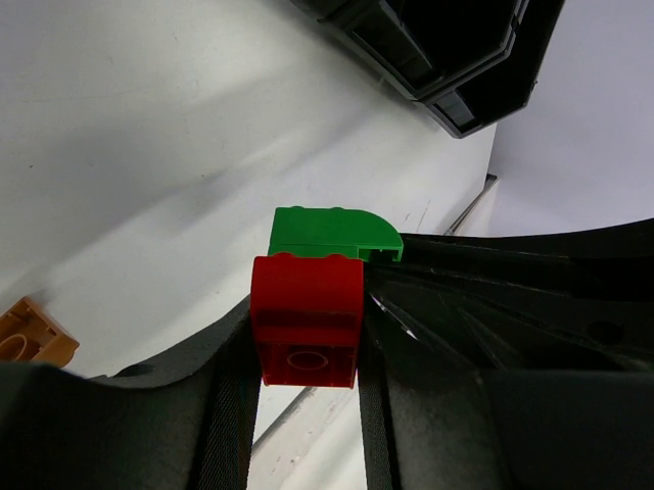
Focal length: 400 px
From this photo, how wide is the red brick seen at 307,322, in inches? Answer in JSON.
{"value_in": 1.2}
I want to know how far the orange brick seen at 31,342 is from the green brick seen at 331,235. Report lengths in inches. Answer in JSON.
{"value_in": 4.3}
